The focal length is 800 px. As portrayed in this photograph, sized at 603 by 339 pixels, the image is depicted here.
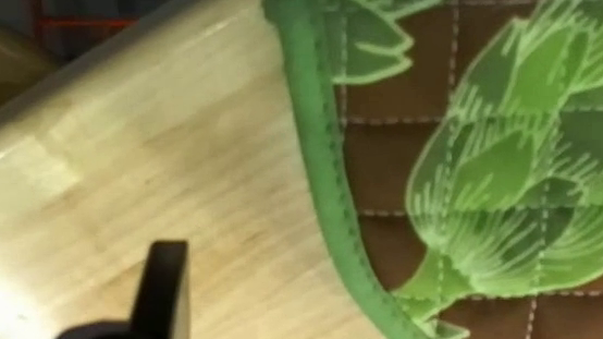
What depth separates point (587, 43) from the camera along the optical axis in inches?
6.06

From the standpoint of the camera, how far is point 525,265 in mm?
173

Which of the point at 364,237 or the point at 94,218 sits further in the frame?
the point at 94,218

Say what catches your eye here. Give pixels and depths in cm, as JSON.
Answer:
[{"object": "wooden tabletop", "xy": [97, 161], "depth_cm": 19.6}]

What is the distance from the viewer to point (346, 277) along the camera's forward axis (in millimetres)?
175

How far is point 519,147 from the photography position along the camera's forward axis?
16.0 cm

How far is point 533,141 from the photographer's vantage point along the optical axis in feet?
0.528

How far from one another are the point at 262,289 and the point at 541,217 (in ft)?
0.250

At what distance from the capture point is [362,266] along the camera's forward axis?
0.569ft

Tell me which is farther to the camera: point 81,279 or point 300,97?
point 81,279

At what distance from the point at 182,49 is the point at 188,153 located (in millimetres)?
26

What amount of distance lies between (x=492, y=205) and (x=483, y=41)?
35 millimetres

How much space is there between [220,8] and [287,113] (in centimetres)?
2.9

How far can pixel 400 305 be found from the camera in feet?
0.583

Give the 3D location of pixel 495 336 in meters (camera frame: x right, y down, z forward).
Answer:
(0.043, 0.037, 0.181)

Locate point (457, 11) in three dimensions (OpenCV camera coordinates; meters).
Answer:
(0.029, -0.029, 0.151)

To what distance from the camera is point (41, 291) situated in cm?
21.0

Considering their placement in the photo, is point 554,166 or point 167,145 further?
point 167,145
